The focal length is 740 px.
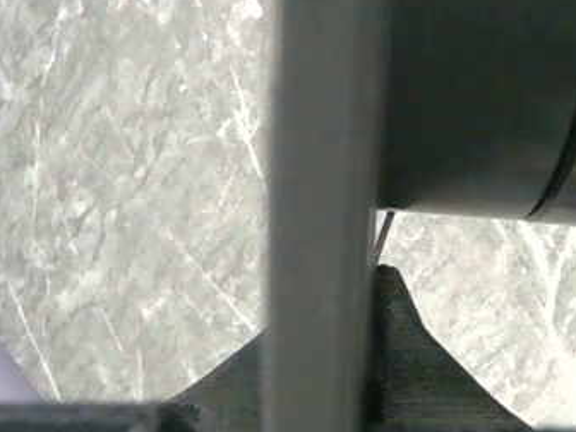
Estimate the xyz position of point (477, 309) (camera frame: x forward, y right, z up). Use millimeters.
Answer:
(367, 96, -47)

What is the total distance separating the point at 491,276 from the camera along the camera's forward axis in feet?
1.18

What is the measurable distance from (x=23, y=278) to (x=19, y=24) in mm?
172

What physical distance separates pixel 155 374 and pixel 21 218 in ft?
0.45

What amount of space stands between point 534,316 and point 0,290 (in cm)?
37.4

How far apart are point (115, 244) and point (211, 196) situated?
0.09m

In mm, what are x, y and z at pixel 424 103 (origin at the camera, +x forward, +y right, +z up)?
(87, 17, 14)

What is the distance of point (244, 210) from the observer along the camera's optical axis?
1.389 ft

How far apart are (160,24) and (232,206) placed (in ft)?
0.35

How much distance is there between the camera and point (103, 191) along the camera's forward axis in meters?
0.47

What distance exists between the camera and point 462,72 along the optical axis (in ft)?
0.28

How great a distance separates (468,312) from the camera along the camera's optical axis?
37.0 cm

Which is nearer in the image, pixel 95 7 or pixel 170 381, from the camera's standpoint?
pixel 95 7

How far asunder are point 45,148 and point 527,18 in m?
0.44

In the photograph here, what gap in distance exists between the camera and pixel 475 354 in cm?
37.5

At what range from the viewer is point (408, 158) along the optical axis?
3.65 inches

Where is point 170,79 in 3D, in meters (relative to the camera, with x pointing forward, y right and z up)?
(0.424, -0.064, 0.076)

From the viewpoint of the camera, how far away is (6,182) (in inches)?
20.29

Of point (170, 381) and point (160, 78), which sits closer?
point (160, 78)

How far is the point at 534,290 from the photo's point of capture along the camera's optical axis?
1.145ft
